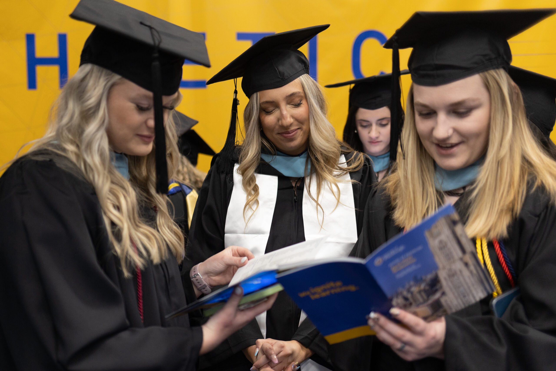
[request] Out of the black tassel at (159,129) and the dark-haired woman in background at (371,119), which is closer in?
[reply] the black tassel
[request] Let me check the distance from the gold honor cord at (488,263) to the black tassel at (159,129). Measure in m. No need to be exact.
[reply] 0.58 metres
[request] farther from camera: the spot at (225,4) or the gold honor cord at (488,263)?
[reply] the spot at (225,4)
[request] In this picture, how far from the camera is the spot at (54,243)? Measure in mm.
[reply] 1112 millimetres
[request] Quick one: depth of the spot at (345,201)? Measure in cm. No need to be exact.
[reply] 163 centimetres
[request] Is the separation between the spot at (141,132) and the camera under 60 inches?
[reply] yep
